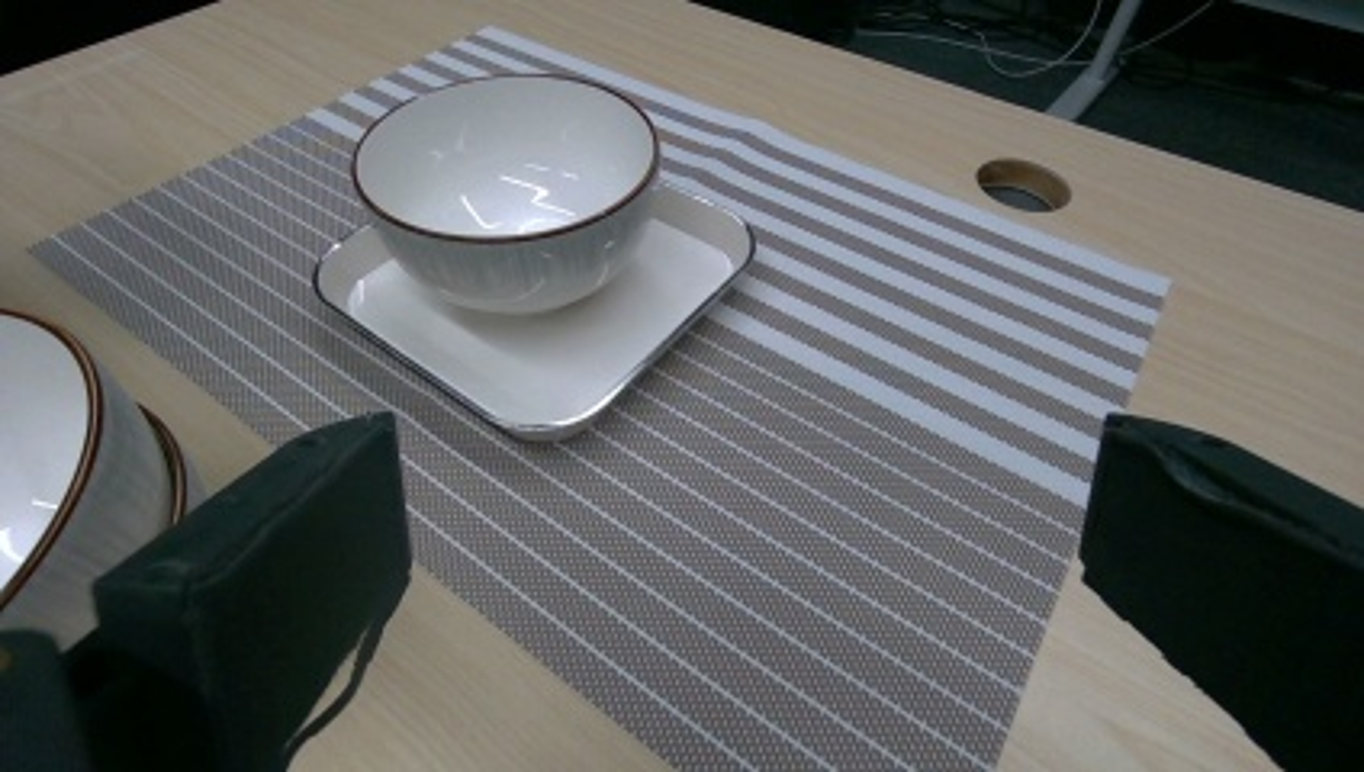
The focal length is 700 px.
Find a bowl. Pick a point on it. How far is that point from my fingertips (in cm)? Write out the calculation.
Where the fingertips would meet: at (736, 426), depth: about 11.2 cm
Bowl: at (503, 168), depth: about 30.7 cm
Forward = object depth - fingertip depth = 30.7 - 11.2 = 19.5 cm
Right of the fingertips: about -8.7 cm
Down from the fingertips: about -10.2 cm
Total distance = sqrt(forward^2 + right^2 + down^2) = sqrt(19.5^2 + (-8.7)^2 + (-10.2)^2) = 23.7 cm
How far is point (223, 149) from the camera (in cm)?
38.4
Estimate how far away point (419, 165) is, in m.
0.292
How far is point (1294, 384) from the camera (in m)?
0.290
